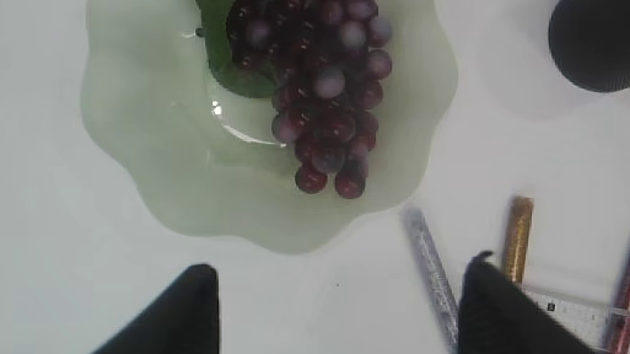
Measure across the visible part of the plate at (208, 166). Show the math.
Physical size ≈ 21.4 cm
Edge pixels: (89, 56), (457, 82)
Size in pixels = √((457 - 89)² + (82 - 56)²) = 369 px
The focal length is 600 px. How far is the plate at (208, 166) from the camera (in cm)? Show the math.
Depth = focal length · physical size / size in pixels = 600 · 21.4 / 369 = 34.8 cm
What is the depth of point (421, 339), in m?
0.402
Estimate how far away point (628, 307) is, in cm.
41.1
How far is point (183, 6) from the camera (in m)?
0.381
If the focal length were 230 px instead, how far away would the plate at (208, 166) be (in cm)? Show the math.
Depth = focal length · physical size / size in pixels = 230 · 21.4 / 369 = 13.3 cm
